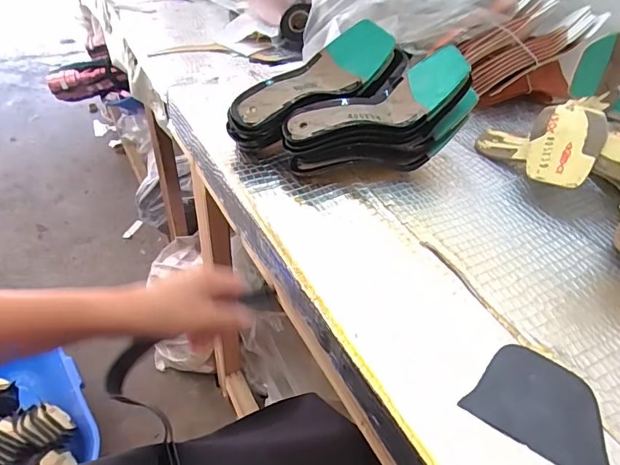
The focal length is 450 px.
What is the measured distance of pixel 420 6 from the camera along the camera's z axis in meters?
0.65

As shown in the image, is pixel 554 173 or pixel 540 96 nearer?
pixel 554 173

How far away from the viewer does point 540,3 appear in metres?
0.73

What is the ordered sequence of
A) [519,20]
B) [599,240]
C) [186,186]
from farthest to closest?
[186,186] > [519,20] > [599,240]

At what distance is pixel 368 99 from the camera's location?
58.4 cm

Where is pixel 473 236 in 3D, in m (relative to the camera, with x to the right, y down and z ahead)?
(0.183, 0.004, 0.502)

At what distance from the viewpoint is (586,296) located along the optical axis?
17.78 inches

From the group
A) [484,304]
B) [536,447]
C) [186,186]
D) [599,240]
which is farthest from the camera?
[186,186]

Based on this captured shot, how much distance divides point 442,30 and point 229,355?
2.510 ft

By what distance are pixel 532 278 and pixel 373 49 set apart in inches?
13.80

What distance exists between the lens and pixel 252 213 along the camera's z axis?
519mm

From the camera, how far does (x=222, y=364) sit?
3.358 ft

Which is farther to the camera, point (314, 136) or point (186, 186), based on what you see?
point (186, 186)

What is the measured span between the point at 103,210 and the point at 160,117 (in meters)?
0.91

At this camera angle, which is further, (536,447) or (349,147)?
(349,147)

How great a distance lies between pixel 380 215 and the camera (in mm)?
512

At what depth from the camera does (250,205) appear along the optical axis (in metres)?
0.52

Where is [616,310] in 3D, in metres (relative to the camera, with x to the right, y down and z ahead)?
(0.302, 0.077, 0.441)

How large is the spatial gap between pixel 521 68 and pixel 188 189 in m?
0.81

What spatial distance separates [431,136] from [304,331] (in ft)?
0.93

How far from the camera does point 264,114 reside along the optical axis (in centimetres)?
55.7

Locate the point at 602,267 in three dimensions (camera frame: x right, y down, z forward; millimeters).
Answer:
(315, 38, 481)

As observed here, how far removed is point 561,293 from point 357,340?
0.22 meters
